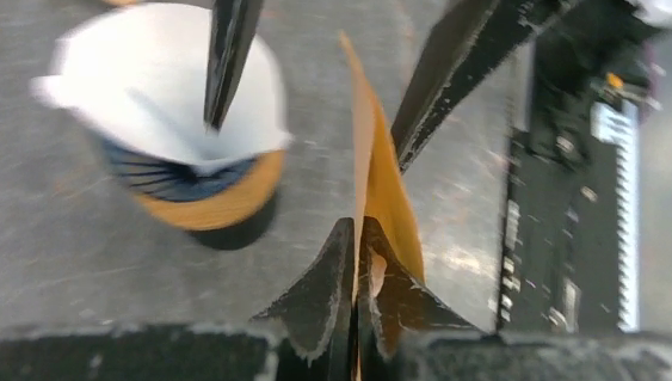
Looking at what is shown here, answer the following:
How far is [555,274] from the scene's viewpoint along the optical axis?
1.560 feet

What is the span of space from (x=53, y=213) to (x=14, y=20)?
0.203m

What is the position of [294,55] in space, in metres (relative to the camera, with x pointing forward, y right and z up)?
(0.522, -0.042, 0.138)

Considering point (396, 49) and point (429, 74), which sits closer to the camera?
point (429, 74)

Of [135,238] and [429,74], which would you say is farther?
[135,238]

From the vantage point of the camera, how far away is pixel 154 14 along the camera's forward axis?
26.6cm

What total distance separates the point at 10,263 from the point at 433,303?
468mm

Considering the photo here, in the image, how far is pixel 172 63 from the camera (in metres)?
0.266

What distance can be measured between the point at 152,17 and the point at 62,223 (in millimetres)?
270

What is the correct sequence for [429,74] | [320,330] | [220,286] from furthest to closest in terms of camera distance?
[220,286] > [429,74] > [320,330]

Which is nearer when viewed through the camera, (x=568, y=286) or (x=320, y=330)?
(x=320, y=330)

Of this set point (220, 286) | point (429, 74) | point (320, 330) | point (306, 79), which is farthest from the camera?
point (306, 79)

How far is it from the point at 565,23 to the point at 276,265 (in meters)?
0.335

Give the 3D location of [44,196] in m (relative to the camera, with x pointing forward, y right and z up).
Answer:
(0.468, -0.256, -0.005)

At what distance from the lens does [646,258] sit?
19.19 inches

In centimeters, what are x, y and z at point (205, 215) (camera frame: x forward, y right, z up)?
(32.7, -8.0, -1.5)

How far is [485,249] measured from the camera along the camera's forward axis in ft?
1.582

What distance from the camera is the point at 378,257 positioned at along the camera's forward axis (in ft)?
0.358

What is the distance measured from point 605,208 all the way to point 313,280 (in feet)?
1.583

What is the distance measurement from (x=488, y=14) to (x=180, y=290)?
0.389 m

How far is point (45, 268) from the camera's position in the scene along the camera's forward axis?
1.483 ft

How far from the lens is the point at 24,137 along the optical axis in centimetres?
48.1

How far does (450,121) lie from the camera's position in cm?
51.5
